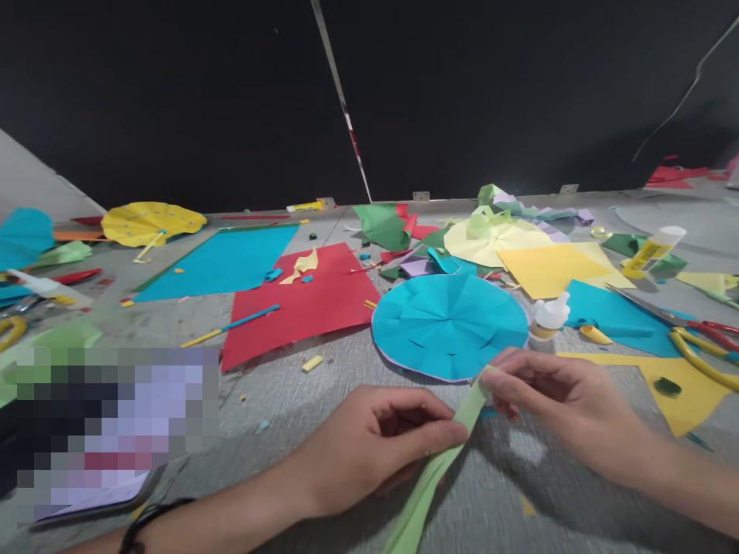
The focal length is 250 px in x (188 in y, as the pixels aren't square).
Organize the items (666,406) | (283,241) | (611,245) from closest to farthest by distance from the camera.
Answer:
(666,406), (611,245), (283,241)

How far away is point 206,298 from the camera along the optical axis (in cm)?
48.1

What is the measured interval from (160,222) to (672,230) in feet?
3.510

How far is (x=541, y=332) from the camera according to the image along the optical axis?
25.3cm

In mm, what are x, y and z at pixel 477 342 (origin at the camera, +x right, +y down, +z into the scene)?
(129, 104, 280)

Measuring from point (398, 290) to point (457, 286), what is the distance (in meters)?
0.087

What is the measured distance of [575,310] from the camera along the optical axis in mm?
290

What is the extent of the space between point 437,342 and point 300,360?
0.166m

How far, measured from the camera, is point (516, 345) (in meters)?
0.264

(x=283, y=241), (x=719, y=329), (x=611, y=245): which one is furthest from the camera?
(x=283, y=241)

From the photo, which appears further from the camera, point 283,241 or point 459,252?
point 283,241

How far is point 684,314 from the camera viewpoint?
249 mm

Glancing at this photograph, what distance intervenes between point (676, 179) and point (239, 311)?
4.158 ft

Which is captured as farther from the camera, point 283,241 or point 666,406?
point 283,241

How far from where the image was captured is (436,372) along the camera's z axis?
0.261 meters

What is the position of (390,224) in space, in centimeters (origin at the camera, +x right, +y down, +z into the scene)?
(5.3, -16.5, 58.1)

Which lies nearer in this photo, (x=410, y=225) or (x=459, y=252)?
(x=459, y=252)

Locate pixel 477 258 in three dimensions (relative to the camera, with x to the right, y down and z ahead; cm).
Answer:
(19.3, -4.5, 41.5)

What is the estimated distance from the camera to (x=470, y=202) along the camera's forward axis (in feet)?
2.143

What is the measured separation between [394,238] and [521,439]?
0.465 metres

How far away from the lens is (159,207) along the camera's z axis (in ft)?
2.404

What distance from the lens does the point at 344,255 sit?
516mm

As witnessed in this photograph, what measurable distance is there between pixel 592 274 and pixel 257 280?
57.3cm
